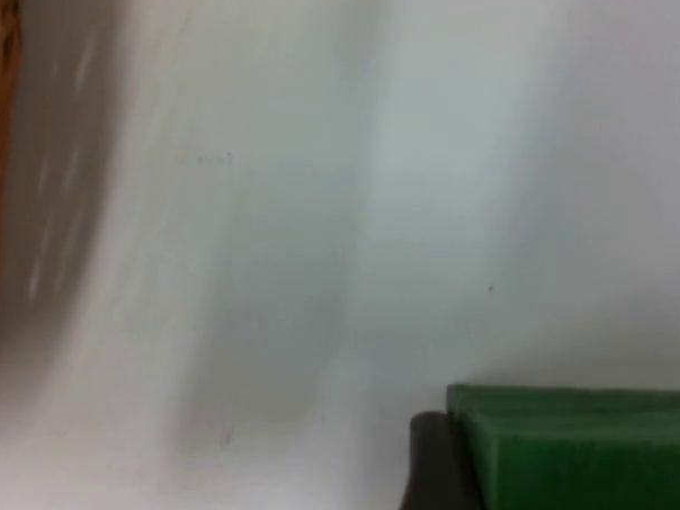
Query: Give me the range from the camera to pixel (x=81, y=400). I need it in centimeters.
Result: 13.6
Query: How long would a straight line from the green block located at (x=587, y=455) to pixel (x=142, y=342) be? I need it in centimeters.
Result: 8.8
Query: Pixel (x=640, y=410) and pixel (x=413, y=265): how much farther off is the second one? I need it in centimeters.
Result: 2.5
Query: How far is pixel (x=413, y=265) to pixel (x=662, y=28)? I need it in centimeters.
Result: 6.5
Query: Find the depth of the green block located at (x=587, y=455). I need it in centimeters.
Result: 8.1
Query: How far away does pixel (x=662, y=28) sit from the point where this was shot? I need it in centimeters.
Result: 13.3
Query: Based on this photo, what's the distance between pixel (x=81, y=400) and pixel (x=313, y=62)? I need it in centimeters.
Result: 8.1
Query: How far away does pixel (x=142, y=342) sit from the point where this was shot? I need it in centimeters.
Result: 13.6
